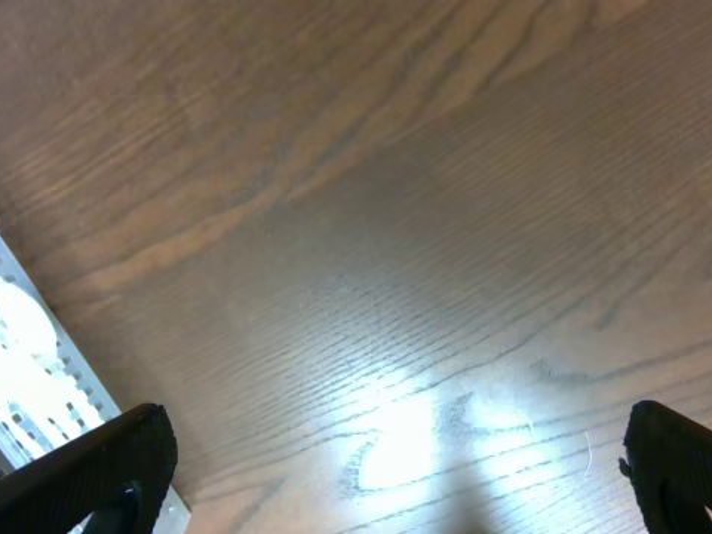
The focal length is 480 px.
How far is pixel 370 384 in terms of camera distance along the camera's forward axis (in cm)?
35.1

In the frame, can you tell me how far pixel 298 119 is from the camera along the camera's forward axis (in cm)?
31.2

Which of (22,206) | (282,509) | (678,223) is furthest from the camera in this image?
(282,509)

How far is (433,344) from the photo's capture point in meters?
0.338

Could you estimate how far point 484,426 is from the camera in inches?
13.74

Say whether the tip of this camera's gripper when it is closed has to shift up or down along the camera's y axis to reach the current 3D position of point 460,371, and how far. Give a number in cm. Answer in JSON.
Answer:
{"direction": "down", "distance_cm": 4.0}

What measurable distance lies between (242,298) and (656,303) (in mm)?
286

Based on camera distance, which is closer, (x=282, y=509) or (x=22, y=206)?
(x=22, y=206)

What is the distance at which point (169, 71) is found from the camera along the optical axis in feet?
1.036

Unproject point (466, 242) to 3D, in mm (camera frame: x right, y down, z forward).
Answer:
(74, -16, 318)

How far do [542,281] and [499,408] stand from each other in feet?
0.327

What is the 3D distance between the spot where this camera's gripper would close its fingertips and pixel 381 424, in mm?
277

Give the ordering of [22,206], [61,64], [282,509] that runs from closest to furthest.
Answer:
1. [61,64]
2. [22,206]
3. [282,509]

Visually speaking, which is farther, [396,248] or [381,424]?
[381,424]

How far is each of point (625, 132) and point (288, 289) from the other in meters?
0.243

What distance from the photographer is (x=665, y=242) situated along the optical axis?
30.1 cm

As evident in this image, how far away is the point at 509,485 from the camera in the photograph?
0.358 meters

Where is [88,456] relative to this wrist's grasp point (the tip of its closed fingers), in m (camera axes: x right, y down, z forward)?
(-0.046, -0.006, -0.021)

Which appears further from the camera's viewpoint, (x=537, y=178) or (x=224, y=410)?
(x=224, y=410)

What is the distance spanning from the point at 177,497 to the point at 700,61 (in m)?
0.480

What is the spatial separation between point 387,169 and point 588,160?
12.8 cm

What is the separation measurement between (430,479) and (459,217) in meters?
0.203

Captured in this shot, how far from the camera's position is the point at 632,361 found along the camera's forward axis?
323 mm

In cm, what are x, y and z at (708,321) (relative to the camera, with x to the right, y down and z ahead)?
(24.1, 3.7, 31.0)

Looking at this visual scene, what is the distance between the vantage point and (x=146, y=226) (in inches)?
13.50

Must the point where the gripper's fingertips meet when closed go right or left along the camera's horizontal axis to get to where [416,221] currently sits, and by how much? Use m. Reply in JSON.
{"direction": "right", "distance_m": 0.034}

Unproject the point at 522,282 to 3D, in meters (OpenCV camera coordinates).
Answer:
(0.114, 0.011, 0.319)
